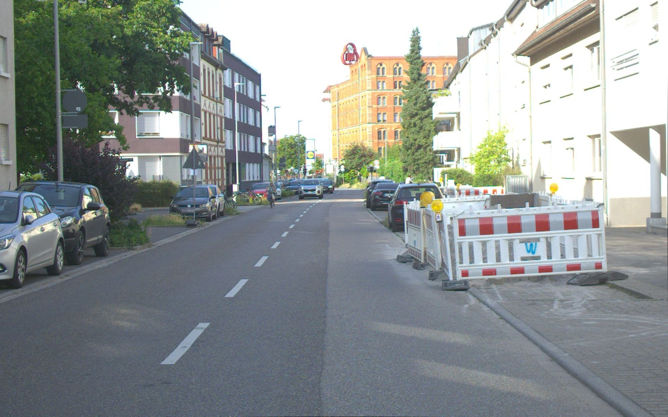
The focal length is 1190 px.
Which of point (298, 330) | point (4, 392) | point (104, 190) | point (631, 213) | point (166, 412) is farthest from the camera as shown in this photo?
point (631, 213)

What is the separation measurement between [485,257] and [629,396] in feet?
39.5

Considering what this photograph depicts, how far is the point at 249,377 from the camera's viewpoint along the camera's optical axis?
954 centimetres

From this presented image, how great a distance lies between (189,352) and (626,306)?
563 cm

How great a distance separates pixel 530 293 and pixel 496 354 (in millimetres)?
5448

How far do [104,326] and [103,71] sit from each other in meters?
42.5

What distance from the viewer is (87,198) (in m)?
24.7

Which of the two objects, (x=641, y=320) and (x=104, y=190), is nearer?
(x=641, y=320)

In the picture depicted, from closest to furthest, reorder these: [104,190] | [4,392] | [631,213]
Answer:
[4,392]
[104,190]
[631,213]

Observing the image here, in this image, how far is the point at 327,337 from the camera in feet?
38.9

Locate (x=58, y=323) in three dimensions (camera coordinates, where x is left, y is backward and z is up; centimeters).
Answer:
(309, -1345, -133)

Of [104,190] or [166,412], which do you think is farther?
[104,190]

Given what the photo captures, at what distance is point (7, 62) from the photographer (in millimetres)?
37214

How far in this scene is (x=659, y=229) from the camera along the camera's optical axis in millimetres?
28886

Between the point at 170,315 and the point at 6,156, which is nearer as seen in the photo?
the point at 170,315

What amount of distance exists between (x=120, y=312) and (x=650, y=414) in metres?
8.18

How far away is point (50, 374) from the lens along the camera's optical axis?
9.79 metres

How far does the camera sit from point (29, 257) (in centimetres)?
1783

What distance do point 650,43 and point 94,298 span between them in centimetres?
1809

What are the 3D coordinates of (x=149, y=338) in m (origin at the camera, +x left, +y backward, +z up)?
(1.82, -11.94, -1.34)

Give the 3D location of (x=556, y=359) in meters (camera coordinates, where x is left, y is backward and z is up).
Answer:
(-1.98, -10.50, -1.36)

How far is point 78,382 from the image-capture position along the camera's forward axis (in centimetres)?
937

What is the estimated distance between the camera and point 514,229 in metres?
17.1
